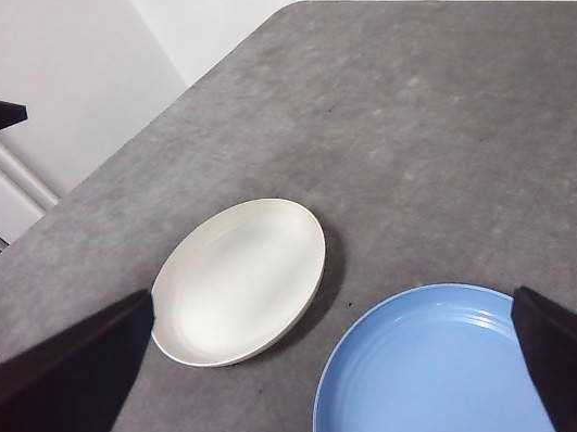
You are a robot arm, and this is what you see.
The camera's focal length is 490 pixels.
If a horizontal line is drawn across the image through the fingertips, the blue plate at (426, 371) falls below it.
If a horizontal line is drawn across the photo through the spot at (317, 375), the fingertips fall above it.
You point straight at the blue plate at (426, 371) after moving 7.4 centimetres right and 20.6 centimetres down.
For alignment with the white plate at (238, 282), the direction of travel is left.
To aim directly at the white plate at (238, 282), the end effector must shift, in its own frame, down.
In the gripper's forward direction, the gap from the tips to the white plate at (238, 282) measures 34.6 centimetres.
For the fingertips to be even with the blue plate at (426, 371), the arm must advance 20.5 centimetres.
